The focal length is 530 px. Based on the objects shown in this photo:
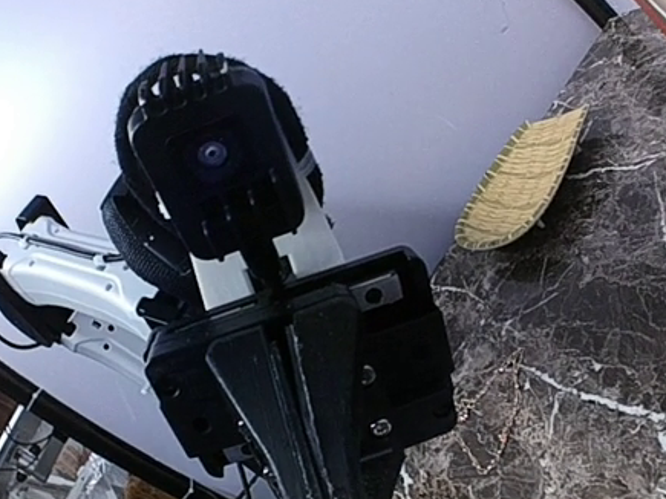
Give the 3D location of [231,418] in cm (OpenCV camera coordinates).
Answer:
(-3.4, 5.7, 16.9)

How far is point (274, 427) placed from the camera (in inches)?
5.00

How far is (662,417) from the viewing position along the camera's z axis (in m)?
0.276

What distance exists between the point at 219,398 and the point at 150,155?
0.082m

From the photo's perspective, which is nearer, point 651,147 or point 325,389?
point 325,389

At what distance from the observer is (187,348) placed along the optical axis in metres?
0.156

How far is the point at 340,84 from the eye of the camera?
2.301 ft

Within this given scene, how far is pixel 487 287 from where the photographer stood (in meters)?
0.561

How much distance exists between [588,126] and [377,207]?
307 mm

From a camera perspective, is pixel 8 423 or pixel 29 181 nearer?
pixel 29 181

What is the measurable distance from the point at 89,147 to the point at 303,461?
65.7 cm

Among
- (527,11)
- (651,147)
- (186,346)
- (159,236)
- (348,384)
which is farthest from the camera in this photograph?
(527,11)

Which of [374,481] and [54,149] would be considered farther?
[54,149]

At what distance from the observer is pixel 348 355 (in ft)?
0.459

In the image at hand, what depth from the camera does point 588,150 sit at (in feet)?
1.770

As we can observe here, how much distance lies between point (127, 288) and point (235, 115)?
23.0cm

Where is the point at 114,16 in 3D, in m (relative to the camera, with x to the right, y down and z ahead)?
(-0.300, -0.322, 0.632)

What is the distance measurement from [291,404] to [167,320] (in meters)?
0.172

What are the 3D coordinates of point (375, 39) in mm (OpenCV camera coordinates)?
(59, -297, 699)

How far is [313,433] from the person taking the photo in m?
0.124

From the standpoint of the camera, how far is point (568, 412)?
35.0 centimetres

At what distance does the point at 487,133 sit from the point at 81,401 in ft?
2.381

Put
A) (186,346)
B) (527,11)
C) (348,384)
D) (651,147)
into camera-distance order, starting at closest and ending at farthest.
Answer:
(348,384) < (186,346) < (651,147) < (527,11)
